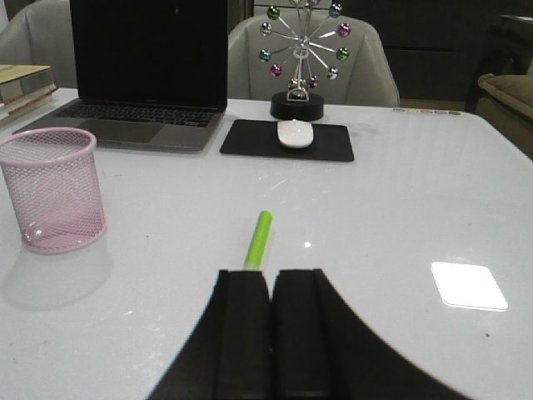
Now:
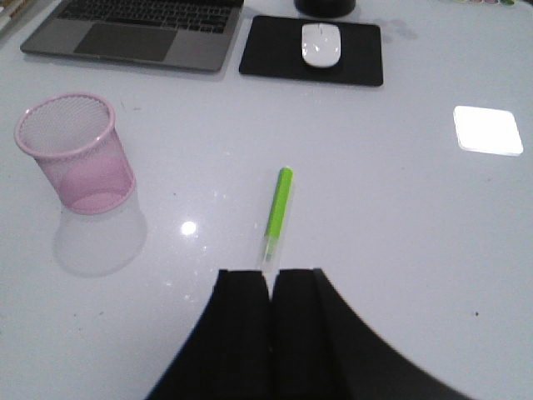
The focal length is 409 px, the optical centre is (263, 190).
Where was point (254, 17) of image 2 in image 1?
[235, 120]
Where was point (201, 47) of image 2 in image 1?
[185, 134]
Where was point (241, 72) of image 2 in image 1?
[221, 152]
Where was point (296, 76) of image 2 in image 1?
[273, 154]
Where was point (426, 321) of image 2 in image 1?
[430, 346]
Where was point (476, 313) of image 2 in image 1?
[487, 334]
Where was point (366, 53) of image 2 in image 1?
[337, 141]
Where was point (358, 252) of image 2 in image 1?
[345, 284]
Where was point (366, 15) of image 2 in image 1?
[333, 120]
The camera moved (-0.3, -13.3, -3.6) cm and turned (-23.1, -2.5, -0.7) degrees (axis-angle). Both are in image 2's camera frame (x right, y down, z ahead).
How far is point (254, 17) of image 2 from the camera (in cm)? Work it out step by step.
In image 1: (235, 120)
Lens distortion: small
With the camera's turn undone = (235, 120) rotated by (23.1, 2.5, 0.7) degrees = (252, -74)
Disparity in y = -74 - 17 = -91 px
Pixels from centre = -74 - 190 = -264 px
Depth = (focal length × move down - pixels from centre × move ahead) / disparity = (409 × (-13.3) - (-264) × (-3.6)) / (-91) = (-5439.7 - 950.4) / (-91) = -6390.1 / (-91) = 70.2 cm
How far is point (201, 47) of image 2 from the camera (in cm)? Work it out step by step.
In image 1: (185, 134)
Lens distortion: small
With the camera's turn undone = (185, 134) rotated by (23.1, 2.5, 0.7) degrees = (195, -55)
Disparity in y = -55 - 47 = -102 px
Pixels from centre = -55 - 190 = -245 px
Depth = (focal length × move down - pixels from centre × move ahead) / disparity = (409 × (-13.3) - (-245) × (-3.6)) / (-102) = (-5439.7 - 882) / (-102) = -6321.7 / (-102) = 62.0 cm
